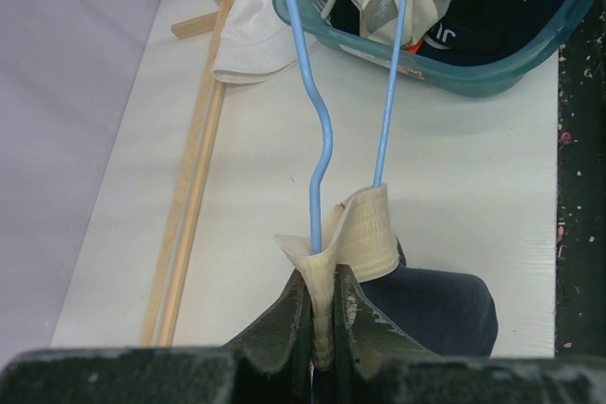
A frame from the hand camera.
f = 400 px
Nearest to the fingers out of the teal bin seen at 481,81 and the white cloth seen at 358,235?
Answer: The white cloth
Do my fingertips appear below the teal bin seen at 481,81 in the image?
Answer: Yes
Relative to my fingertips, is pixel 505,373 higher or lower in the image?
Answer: Lower
